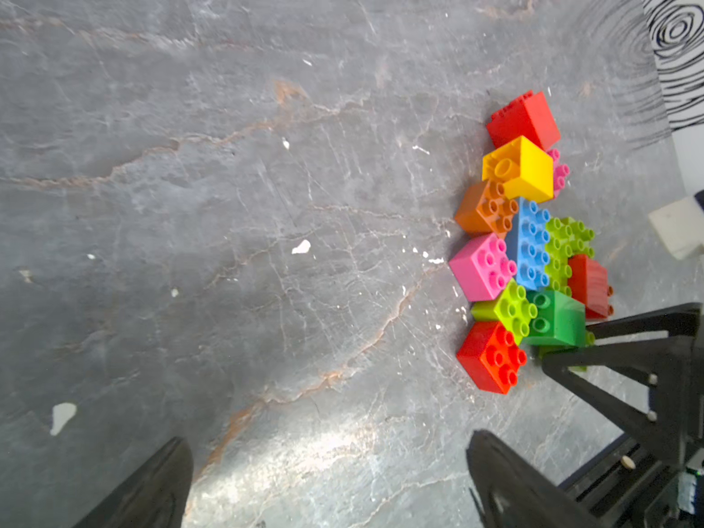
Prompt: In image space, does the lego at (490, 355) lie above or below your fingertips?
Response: Above.

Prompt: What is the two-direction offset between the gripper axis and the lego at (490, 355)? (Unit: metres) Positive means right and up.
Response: [+0.10, -0.04]

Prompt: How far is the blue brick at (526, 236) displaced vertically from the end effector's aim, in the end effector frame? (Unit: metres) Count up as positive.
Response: +0.01

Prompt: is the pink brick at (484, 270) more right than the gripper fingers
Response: Yes.

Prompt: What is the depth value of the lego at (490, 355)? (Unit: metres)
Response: 0.19

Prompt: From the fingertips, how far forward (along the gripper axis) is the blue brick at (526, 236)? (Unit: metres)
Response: 0.15

